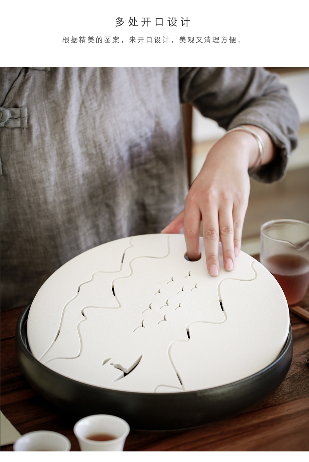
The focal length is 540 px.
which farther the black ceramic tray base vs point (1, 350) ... point (1, 350)
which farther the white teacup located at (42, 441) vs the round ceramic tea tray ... the round ceramic tea tray
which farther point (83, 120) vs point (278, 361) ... point (83, 120)
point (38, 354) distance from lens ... 0.58m
